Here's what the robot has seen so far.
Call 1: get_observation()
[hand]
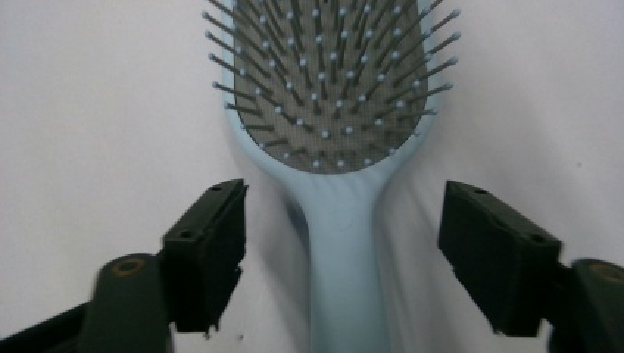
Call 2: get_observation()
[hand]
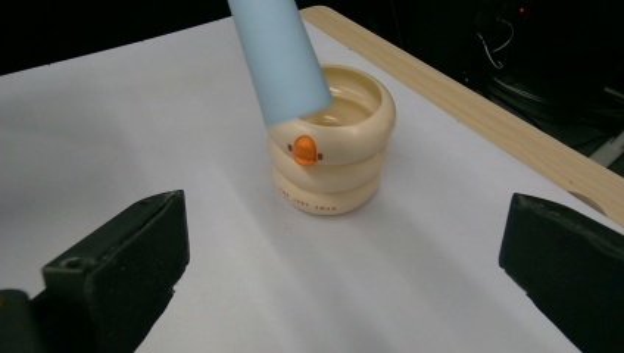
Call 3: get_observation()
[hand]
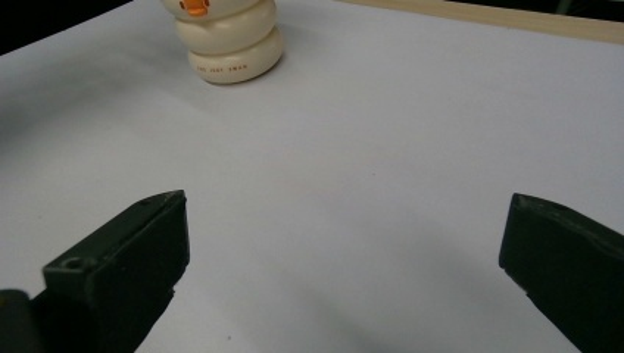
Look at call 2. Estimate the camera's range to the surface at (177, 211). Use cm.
The camera is 8.0 centimetres from the surface at (177, 211).
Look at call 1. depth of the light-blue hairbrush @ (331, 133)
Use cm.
9.8 centimetres, roughly.
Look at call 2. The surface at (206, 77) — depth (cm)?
It's about 42.2 centimetres away.
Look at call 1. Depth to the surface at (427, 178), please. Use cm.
Its depth is about 11.7 centimetres.
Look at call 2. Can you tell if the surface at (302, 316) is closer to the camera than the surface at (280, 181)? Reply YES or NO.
YES
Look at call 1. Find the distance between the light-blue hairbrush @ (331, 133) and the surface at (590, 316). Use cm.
Around 7.1 centimetres.
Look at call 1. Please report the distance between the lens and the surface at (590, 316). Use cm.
5.1 centimetres.
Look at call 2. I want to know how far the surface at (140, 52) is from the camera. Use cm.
Approximately 45.7 centimetres.
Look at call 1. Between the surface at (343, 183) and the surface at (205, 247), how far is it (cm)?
About 4.9 centimetres apart.
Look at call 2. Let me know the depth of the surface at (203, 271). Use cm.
It's roughly 25.5 centimetres from the lens.
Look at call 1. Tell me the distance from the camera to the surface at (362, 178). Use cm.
The surface at (362, 178) sits about 10.0 centimetres away.
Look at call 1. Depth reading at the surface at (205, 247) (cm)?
It's about 6.3 centimetres away.
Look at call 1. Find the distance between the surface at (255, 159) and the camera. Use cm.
Estimated at 10.1 centimetres.
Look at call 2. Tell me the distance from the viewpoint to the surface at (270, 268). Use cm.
Estimated at 25.8 centimetres.
